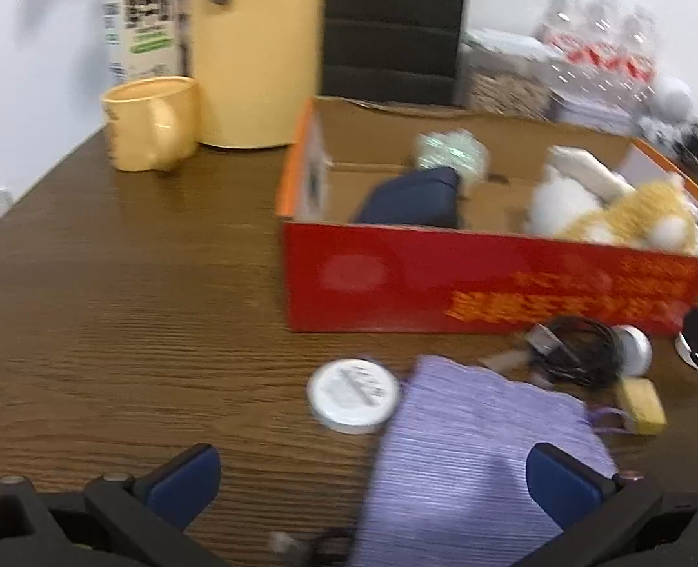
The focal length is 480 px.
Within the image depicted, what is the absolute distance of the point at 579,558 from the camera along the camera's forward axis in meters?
0.060

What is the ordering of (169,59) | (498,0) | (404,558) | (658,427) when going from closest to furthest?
(404,558) < (658,427) < (169,59) < (498,0)

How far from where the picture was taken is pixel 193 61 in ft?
1.460

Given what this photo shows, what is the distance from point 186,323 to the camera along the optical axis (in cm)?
26.9

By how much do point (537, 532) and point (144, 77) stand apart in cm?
58.5

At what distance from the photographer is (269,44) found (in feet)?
1.387

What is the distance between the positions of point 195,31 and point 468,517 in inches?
18.80

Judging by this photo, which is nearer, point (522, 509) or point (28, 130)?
point (522, 509)

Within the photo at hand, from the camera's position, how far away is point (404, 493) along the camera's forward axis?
0.556 feet

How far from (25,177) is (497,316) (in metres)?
0.909

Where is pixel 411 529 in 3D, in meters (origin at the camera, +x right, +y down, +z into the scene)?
(0.022, 0.087, 0.155)

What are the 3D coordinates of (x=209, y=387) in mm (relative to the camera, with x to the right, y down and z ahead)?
(-71, 51, 233)

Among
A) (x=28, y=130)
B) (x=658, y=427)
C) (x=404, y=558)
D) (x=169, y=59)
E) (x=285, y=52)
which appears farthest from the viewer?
(x=28, y=130)

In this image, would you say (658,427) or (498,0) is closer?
(658,427)

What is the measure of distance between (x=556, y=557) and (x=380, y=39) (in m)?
0.589

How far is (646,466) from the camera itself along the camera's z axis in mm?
197

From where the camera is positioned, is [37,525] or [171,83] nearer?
[37,525]

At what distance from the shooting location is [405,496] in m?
0.168

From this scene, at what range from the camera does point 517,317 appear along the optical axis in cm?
25.8

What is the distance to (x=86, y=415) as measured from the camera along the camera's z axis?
213 mm

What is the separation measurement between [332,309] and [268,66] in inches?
11.81

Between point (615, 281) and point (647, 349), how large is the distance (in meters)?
0.042

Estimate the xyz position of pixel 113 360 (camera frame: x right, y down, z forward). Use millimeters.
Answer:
(-132, 40, 243)
